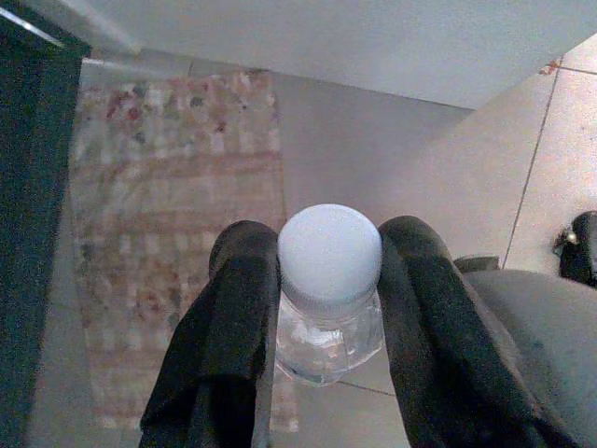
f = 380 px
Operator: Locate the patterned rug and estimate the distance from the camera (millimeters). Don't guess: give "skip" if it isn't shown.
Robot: (176,215), 666 mm
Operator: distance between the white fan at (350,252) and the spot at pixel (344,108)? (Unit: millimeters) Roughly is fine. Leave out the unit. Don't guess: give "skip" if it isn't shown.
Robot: skip
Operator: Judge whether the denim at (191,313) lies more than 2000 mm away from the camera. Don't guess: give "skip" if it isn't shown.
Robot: skip
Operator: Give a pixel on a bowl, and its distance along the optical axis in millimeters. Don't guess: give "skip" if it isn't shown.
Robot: skip
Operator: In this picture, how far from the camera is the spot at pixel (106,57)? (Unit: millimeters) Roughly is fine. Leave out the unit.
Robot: 645
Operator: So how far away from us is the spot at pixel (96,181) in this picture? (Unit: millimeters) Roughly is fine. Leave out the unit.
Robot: 674
